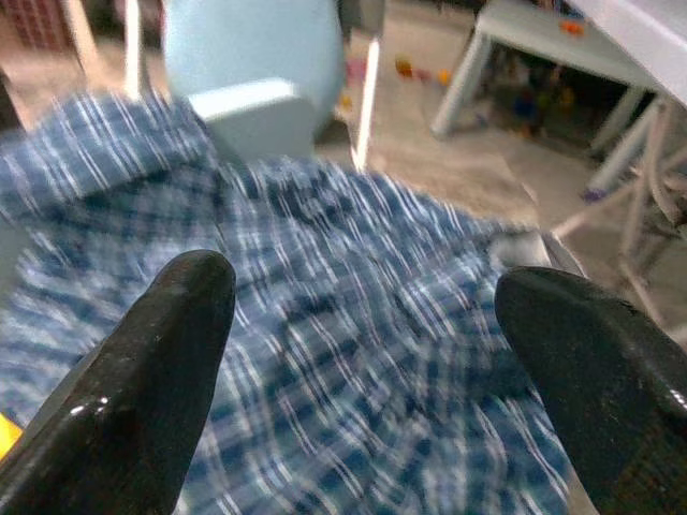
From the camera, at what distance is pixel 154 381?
60mm

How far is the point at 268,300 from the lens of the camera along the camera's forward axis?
0.254 meters

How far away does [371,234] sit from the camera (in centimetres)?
35.5

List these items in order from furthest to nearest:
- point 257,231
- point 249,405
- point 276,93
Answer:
point 276,93 > point 257,231 > point 249,405

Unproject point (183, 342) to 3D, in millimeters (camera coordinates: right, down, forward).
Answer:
(-26, 14, 70)

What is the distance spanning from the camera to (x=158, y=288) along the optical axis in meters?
0.077

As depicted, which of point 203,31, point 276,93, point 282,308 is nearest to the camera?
point 282,308

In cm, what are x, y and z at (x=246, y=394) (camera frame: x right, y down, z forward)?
(-4.5, 6.3, 19.6)

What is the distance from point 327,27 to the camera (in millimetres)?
724

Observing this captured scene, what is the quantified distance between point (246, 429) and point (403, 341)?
94 millimetres

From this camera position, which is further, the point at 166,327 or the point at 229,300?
the point at 229,300

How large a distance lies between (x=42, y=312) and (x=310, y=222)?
19.9cm

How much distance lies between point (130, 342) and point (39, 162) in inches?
9.93

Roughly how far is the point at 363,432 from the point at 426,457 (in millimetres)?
32

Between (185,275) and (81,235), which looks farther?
(81,235)

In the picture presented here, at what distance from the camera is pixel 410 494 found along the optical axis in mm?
191

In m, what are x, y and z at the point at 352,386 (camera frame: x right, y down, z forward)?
(0.003, 0.067, 0.220)

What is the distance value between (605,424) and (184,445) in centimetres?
7.0

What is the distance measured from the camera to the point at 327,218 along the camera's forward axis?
37.5cm

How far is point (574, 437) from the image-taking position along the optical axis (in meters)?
0.075

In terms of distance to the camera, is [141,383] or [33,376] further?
[33,376]

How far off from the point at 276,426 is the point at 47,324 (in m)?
0.137

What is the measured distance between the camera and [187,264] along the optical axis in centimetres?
8.8
